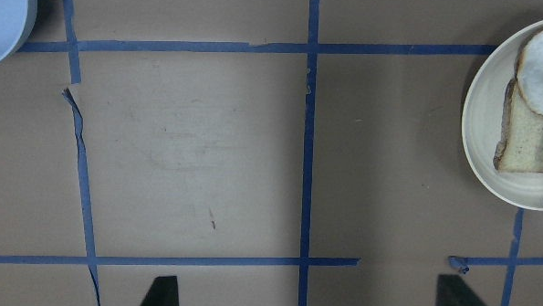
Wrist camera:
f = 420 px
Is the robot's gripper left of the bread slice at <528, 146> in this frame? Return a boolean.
True
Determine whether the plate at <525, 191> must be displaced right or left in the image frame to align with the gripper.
Left.
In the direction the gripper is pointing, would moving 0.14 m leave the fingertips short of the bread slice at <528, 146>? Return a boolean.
True
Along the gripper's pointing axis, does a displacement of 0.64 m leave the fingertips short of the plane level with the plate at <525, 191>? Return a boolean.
False
